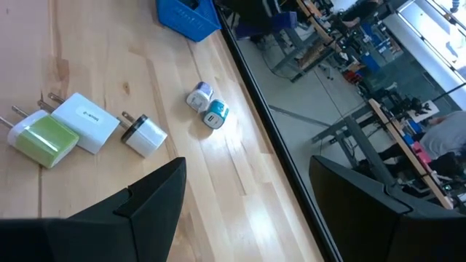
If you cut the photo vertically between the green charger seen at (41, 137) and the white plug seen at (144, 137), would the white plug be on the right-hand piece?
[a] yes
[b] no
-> [a]
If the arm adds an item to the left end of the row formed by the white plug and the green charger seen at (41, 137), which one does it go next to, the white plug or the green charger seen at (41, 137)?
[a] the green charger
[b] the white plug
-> [a]
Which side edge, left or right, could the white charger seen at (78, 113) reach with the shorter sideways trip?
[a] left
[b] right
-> [a]
